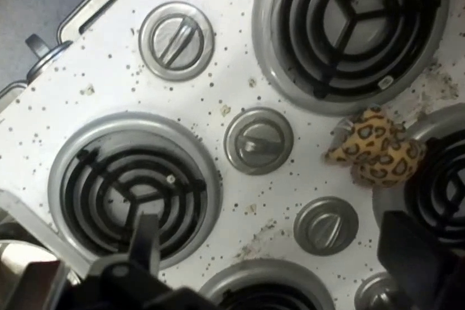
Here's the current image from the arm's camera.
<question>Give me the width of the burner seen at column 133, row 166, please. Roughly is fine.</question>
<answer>0.13 m.</answer>
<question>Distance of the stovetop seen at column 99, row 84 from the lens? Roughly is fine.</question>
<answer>0.30 m.</answer>
